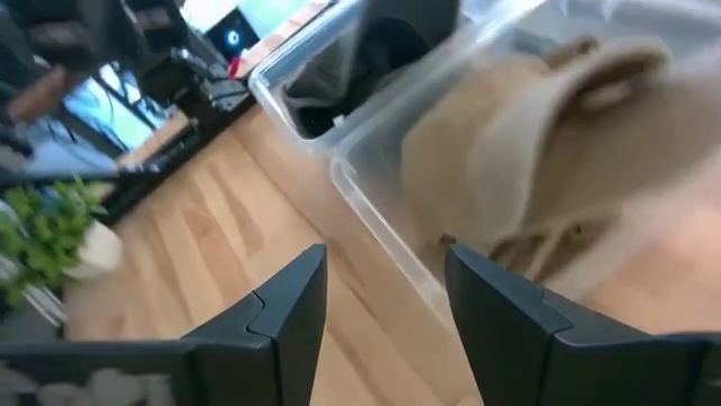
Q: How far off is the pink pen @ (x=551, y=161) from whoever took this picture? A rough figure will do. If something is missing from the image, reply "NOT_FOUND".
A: NOT_FOUND
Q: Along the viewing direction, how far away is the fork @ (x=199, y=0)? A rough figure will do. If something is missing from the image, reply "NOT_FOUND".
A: NOT_FOUND
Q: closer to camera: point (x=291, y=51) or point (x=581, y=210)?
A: point (x=581, y=210)
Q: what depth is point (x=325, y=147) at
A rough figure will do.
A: ~30 centimeters
